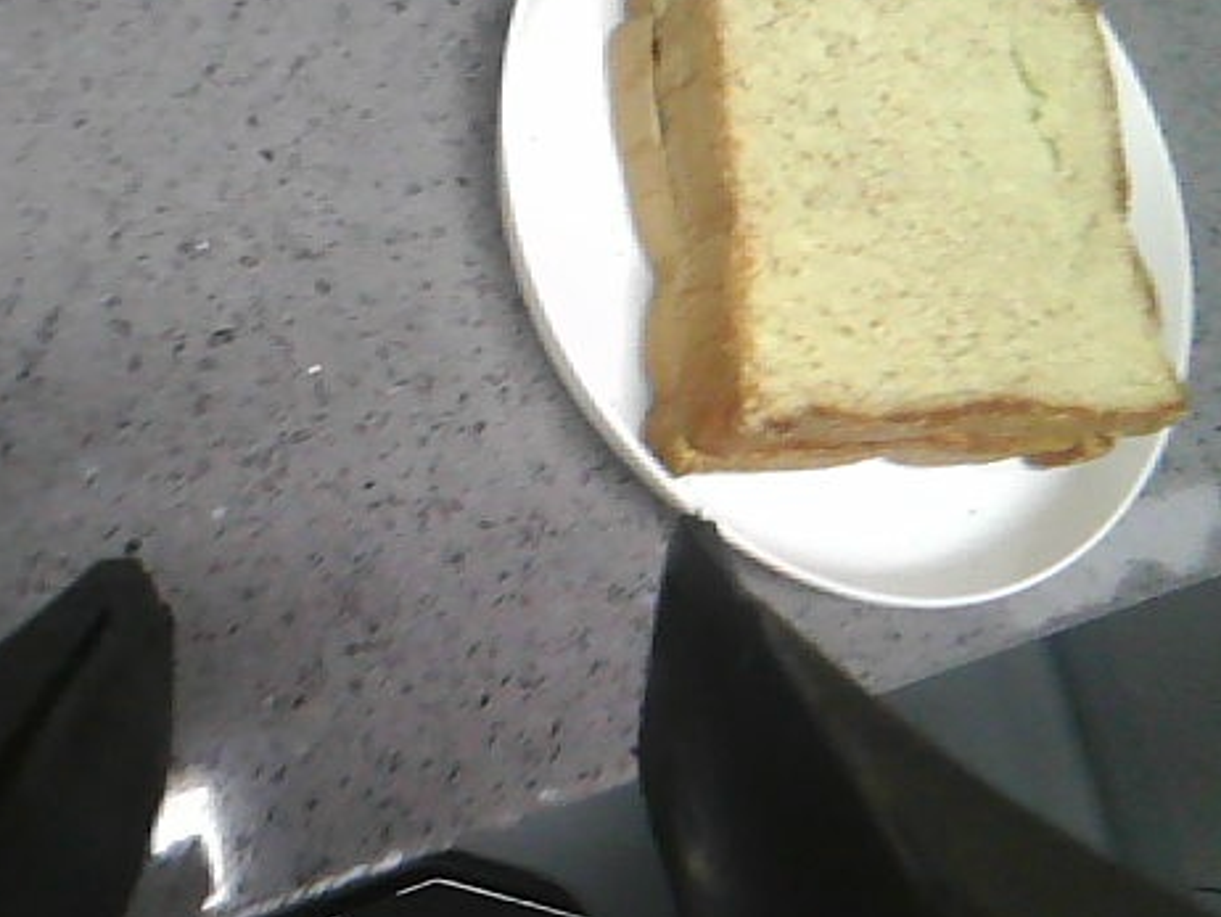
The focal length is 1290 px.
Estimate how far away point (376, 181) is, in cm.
26.3
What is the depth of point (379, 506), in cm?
24.5
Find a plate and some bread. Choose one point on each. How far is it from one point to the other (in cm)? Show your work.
Plate: at (889, 532), depth ~ 28.5 cm
Bread: at (870, 122), depth ~ 26.1 cm
Offset across the image ~ 8.6 cm
Depth offset = 28.5 - 26.1 = 2.4 cm
Distance = sqrt(offset across the image**2 + depth offset**2) = sqrt(8.6**2 + 2.4**2) = 8.9 cm
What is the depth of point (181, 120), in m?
0.250
